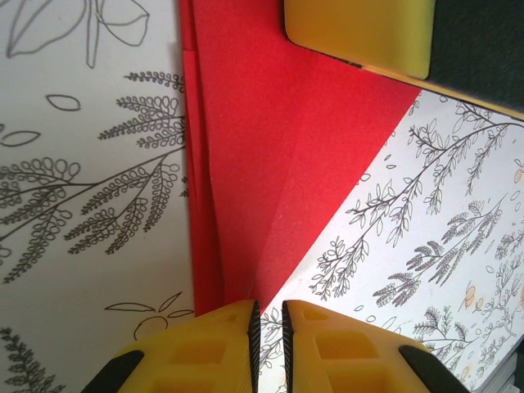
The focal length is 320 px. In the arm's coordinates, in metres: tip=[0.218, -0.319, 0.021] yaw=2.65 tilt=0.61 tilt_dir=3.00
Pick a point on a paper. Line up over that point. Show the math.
Paper: pixel (270, 164)
Going straight down, the gripper lands at: (258, 302)
Gap right in the picture ≈ 0.004 m
Gap up in the picture ≈ 0.043 m
Picture right, in the arm's axes = (cos(yaw), sin(yaw)) = (cos(2.65), sin(2.65)) = (-0.882, 0.472)
Picture up, in the arm's axes = (-sin(yaw), cos(yaw)) = (-0.472, -0.882)
Move = gap right × picture right + gap up × picture up = 0.004 × (-0.882, 0.472) + 0.043 × (-0.472, -0.882) = (-0.024, -0.036) m
Target = tip + move = (0.218, -0.319) + (-0.024, -0.036) = (0.194, -0.355) m
Distance to move = √((-0.024)² + (-0.036)²) = 0.043 m
Lined up before moving (within 0.02 m)? 0.043 ≥ 0.02, so no
